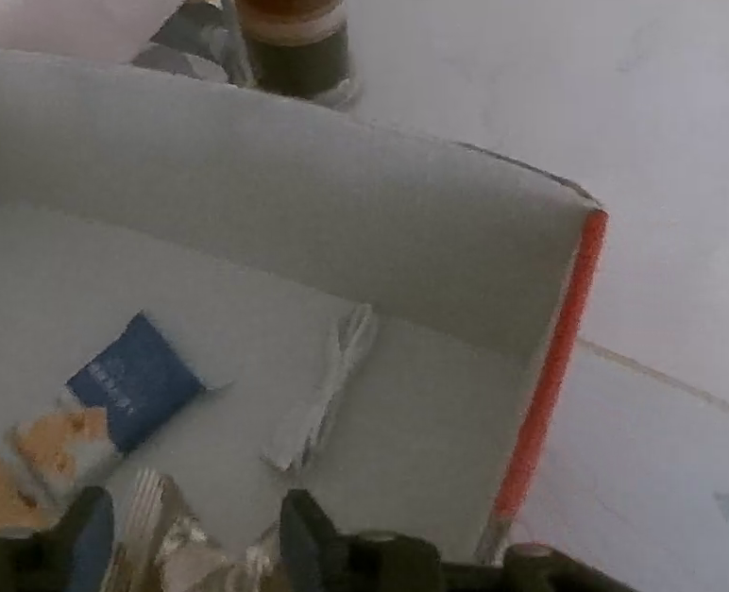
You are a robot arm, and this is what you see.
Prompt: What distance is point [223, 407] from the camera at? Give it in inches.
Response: 10.4 in.

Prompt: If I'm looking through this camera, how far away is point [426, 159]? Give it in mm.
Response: 200 mm.

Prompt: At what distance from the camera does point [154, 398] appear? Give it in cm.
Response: 25.5 cm.

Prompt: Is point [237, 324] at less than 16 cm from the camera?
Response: Nope.

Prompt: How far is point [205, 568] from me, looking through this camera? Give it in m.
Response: 0.198 m.

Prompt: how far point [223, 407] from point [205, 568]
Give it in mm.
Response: 77 mm.

